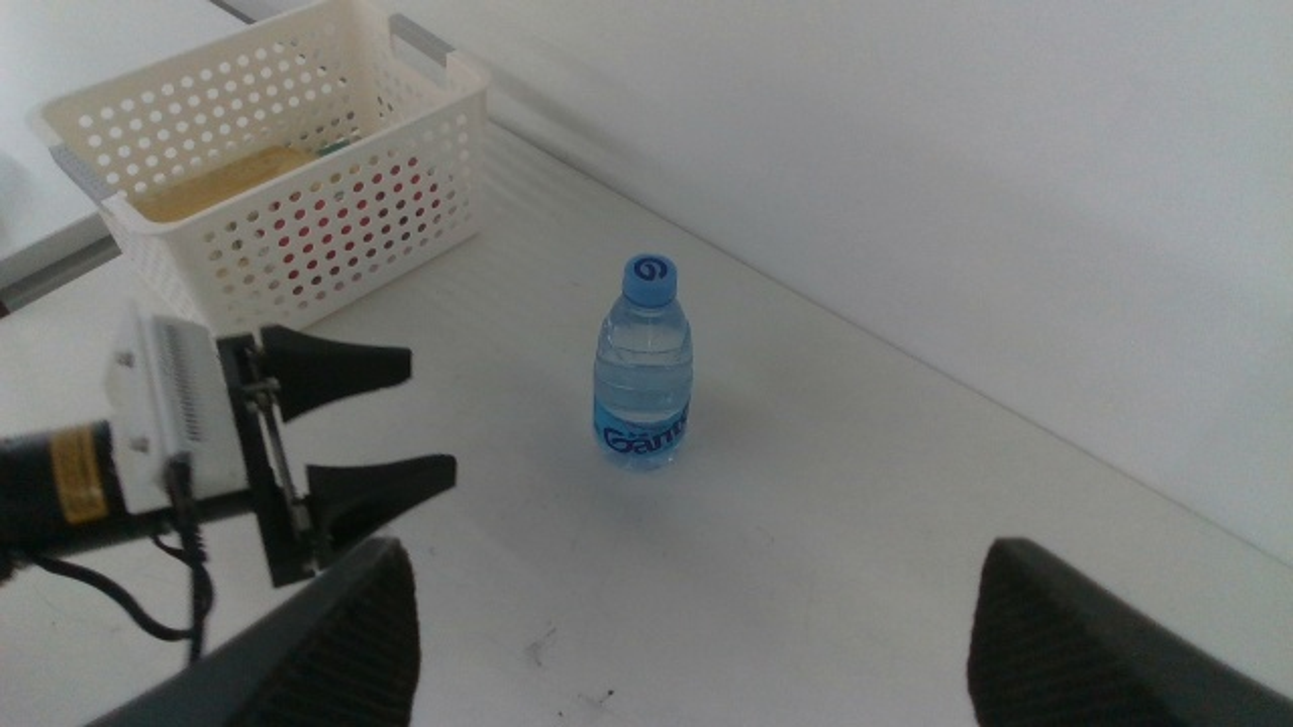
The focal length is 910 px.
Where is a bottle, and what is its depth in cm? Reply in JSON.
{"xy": [643, 344], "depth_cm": 54.3}
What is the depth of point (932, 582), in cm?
58.4
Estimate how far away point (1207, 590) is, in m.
0.594
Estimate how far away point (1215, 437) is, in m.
0.591
